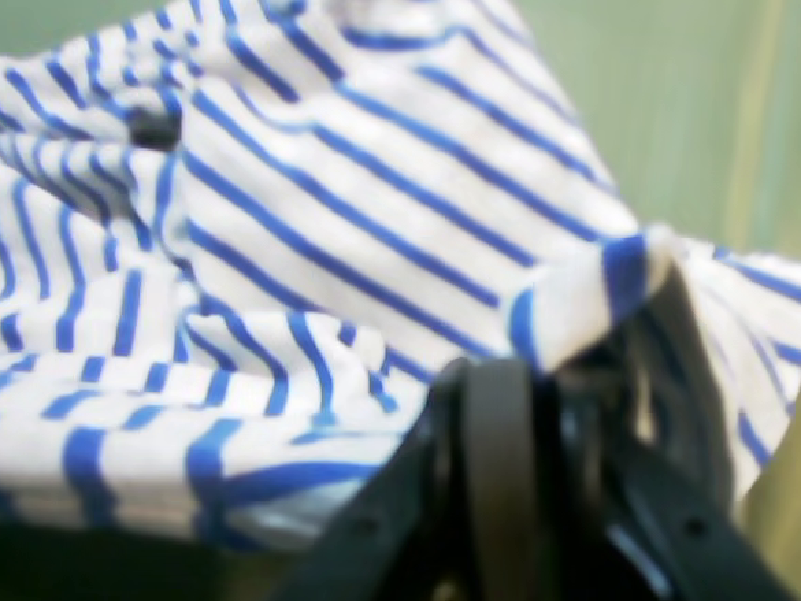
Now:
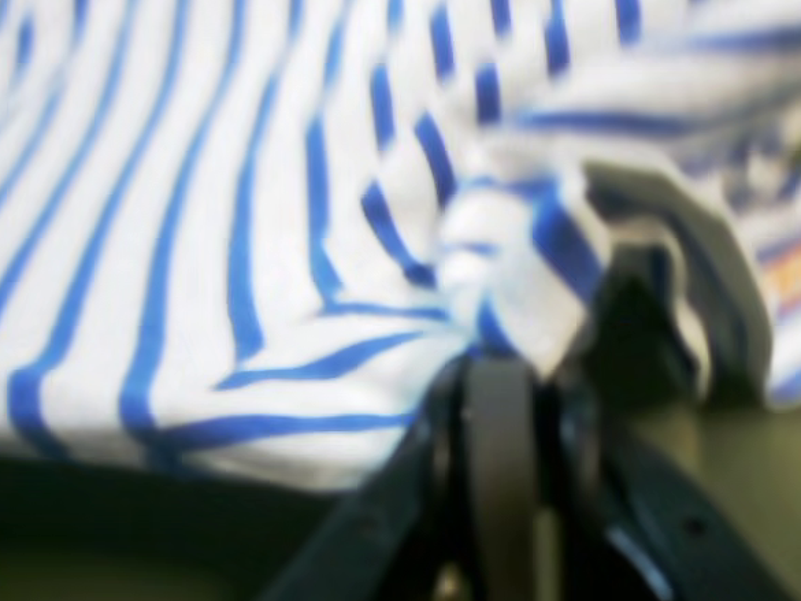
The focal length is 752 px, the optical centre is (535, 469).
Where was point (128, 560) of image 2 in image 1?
out of view
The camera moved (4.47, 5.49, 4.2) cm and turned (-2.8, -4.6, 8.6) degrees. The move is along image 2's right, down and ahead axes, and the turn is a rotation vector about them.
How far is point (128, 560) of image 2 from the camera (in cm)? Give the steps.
In image 1: out of view, so can't triangulate
Estimated depth: about 21.3 cm
